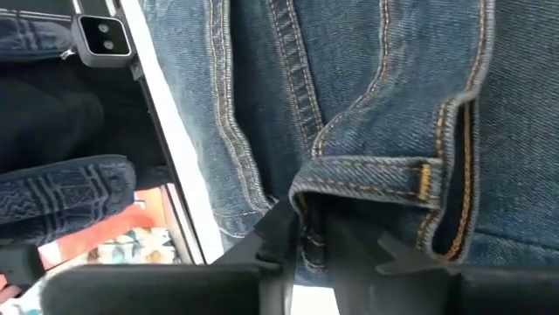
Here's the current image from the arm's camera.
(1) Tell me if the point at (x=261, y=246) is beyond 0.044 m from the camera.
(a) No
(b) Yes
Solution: b
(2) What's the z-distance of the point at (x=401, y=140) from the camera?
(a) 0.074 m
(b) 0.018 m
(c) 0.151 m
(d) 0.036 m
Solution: a
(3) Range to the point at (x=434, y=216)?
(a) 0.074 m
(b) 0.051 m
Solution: a
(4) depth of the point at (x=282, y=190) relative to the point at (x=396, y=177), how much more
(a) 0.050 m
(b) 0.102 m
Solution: a
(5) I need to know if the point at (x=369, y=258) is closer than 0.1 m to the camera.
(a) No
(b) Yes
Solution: b
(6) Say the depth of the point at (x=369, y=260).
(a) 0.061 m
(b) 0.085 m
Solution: a
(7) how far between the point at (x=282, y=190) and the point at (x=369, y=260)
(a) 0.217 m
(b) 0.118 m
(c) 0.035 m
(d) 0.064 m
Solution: d
